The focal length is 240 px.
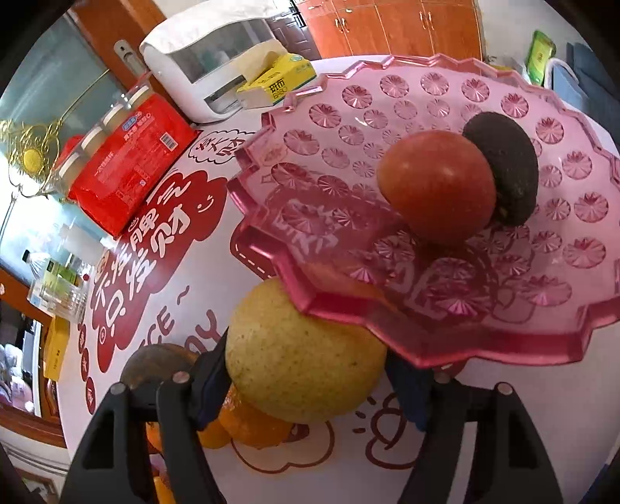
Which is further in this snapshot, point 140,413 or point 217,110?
point 217,110

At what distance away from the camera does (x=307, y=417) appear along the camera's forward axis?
7.8cm

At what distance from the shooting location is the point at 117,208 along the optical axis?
12.91 inches

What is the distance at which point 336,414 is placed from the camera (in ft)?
0.26

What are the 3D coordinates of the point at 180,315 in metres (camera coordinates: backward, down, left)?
(-0.190, 0.045, 0.119)

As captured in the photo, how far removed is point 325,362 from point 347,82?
237mm

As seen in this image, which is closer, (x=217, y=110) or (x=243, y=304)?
(x=243, y=304)

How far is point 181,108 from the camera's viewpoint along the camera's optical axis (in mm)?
403

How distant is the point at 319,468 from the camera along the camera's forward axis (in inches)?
3.88

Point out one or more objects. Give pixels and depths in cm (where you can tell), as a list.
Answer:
- pink tray [388,337]: 6.0 cm
- tomato [436,188]: 8.9 cm
- yellow pear [304,357]: 7.5 cm
- dark fruit [503,167]

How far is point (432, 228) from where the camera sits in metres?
0.10

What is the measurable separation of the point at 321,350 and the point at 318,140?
16.4cm

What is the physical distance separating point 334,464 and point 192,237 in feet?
0.81

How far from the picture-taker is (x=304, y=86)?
36.0 centimetres

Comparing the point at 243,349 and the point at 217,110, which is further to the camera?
the point at 217,110

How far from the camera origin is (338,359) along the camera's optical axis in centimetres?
7.6

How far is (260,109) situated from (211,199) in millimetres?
235

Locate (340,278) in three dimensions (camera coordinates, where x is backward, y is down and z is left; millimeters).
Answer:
(-83, 4, -10)
